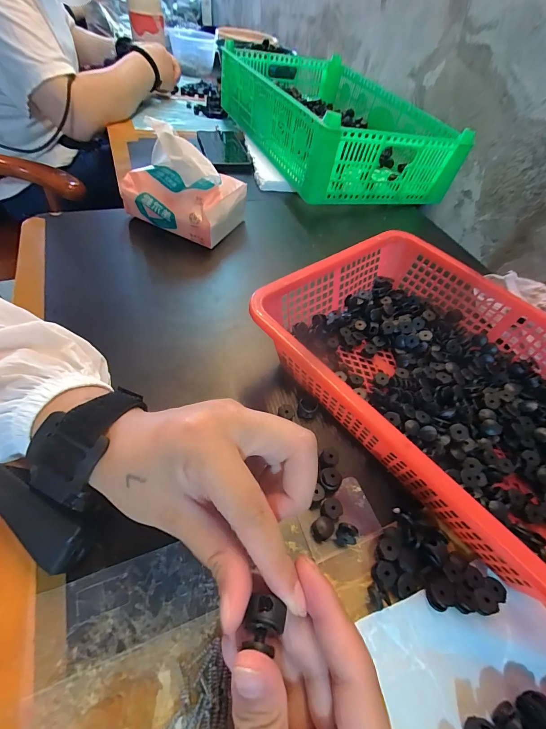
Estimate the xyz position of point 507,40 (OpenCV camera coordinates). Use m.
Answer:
(0.354, -0.489, 0.471)

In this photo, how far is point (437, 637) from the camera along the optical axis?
0.617 ft

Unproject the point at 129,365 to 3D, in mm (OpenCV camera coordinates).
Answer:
(-132, 1, 288)

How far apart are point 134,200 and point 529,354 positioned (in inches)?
18.65

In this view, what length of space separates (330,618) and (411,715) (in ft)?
0.348

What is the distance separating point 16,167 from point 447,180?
0.797 metres

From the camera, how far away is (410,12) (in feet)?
1.987

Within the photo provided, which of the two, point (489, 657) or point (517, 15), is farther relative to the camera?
point (517, 15)

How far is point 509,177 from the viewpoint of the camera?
1.672 ft

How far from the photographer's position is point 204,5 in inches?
53.91

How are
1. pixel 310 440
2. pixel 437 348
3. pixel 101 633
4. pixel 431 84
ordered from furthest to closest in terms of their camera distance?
pixel 431 84 > pixel 437 348 > pixel 101 633 > pixel 310 440

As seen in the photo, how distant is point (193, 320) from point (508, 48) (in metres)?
0.633

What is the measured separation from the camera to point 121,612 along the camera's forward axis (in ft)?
0.589

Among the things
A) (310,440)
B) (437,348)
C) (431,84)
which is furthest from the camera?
(431,84)

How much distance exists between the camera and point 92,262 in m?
0.374

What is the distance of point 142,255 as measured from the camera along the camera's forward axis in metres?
0.391

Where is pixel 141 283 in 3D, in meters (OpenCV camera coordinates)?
(-0.151, -0.092, 0.358)

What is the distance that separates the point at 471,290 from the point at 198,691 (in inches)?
14.75

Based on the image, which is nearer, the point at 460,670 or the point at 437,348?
the point at 460,670

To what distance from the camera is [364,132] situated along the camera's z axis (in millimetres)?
431

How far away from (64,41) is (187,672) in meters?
1.044

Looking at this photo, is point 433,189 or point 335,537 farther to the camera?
point 433,189

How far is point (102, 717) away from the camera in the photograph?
6.10 inches
